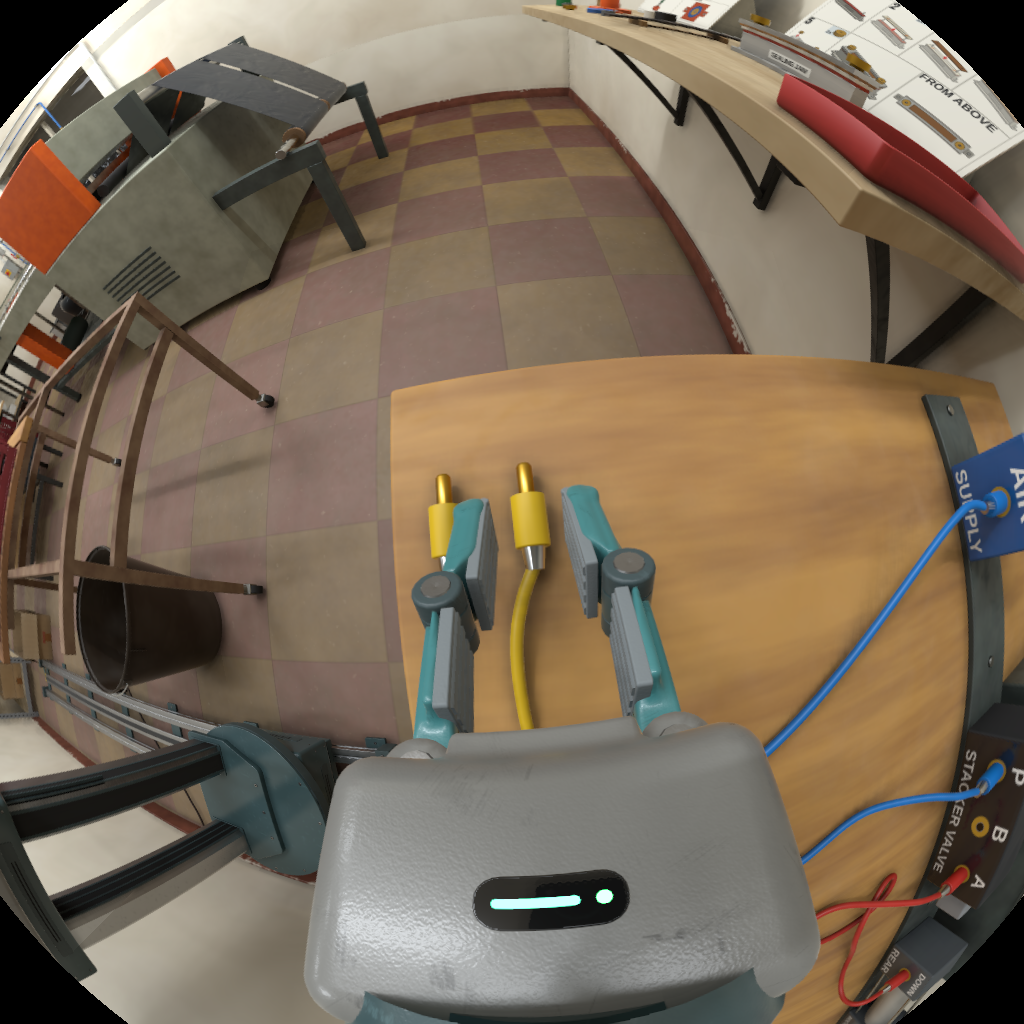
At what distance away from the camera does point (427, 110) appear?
159.0cm

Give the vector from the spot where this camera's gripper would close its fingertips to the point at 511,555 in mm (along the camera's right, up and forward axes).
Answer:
(-7, -10, 45)

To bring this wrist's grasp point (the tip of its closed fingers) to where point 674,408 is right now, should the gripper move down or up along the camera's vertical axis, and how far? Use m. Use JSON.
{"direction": "up", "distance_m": 0.066}

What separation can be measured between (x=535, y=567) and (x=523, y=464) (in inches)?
1.89

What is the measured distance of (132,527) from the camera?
1067mm

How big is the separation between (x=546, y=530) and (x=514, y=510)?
0.017m

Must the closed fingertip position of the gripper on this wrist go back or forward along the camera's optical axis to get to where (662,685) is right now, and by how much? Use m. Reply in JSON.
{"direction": "back", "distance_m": 0.062}

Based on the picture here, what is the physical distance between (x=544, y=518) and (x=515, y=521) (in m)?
0.013

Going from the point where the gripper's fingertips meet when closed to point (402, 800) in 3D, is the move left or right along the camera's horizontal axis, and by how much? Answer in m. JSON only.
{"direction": "left", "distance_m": 0.022}

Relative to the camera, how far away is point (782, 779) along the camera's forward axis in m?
0.139

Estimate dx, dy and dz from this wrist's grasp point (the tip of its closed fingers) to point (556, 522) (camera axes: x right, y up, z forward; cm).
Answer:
(1.5, 0.6, 4.7)

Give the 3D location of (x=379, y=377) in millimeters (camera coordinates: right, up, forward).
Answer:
(-397, 403, 1061)

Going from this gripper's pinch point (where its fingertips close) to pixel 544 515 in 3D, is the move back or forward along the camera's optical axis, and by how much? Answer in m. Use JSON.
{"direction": "forward", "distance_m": 0.036}

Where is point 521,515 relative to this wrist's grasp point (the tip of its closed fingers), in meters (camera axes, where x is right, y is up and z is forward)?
(-0.002, 0.009, 0.034)

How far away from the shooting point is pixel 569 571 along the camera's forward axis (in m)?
0.177

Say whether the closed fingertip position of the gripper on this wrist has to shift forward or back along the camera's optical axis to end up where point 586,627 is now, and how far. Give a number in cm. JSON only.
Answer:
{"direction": "forward", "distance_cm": 3.5}

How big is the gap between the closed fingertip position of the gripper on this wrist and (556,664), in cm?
7.0

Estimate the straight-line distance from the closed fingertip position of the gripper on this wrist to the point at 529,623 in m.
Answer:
0.056

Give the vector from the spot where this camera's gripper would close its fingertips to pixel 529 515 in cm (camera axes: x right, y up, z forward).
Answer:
(0.1, 0.9, 3.3)

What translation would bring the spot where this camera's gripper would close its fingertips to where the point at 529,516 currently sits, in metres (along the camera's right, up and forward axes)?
(0.001, 0.009, 0.033)
